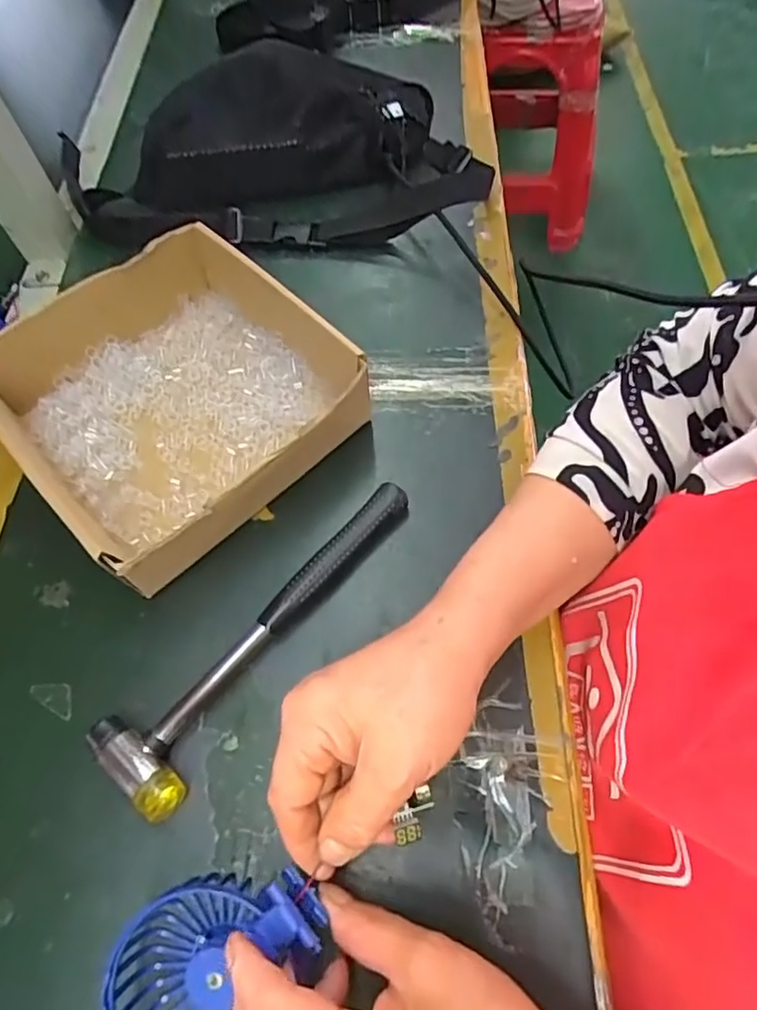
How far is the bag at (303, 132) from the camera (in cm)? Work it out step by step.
Edges: (61, 172), (489, 167)
Physical span ~ 37.2 cm
Span in the image = sqrt((489 - 61)**2 + (172 - 167)**2) = 428 px
Focal length ~ 600 px
Distance = focal length * physical span / span in the image = 600 * 37.2 / 428 = 52.1 cm
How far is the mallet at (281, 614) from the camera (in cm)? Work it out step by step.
Edges: (100, 765), (407, 509)
Physical span ~ 24.4 cm
Span in the image = sqrt((407 - 100)**2 + (765 - 509)**2) = 400 px
Distance = focal length * physical span / span in the image = 600 * 24.4 / 400 = 36.6 cm
